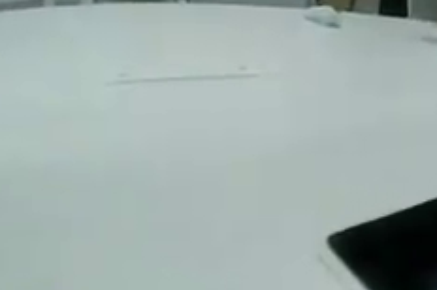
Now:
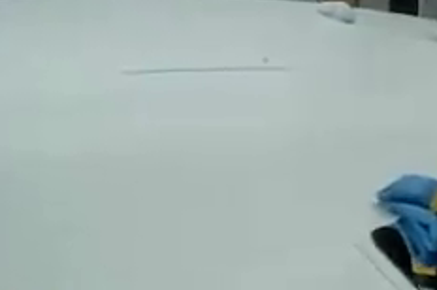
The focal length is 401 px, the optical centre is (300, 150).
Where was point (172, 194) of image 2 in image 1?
[144, 200]
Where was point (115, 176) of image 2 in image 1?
[92, 183]
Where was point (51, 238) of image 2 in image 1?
[29, 242]
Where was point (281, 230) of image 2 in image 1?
[247, 233]
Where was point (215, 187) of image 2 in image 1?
[186, 192]
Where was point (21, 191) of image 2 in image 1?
[4, 199]
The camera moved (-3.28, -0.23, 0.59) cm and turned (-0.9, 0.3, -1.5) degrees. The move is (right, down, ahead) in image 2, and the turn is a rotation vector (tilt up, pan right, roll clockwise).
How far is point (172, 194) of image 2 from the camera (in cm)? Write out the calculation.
Match in image 1: (144, 200)
Lens distortion: too large to triangulate
Depth by eye ≈ 33.9 cm
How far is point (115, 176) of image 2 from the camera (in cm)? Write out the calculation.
Match in image 1: (92, 183)
Lens distortion: too large to triangulate
Depth by eye ≈ 34.4 cm
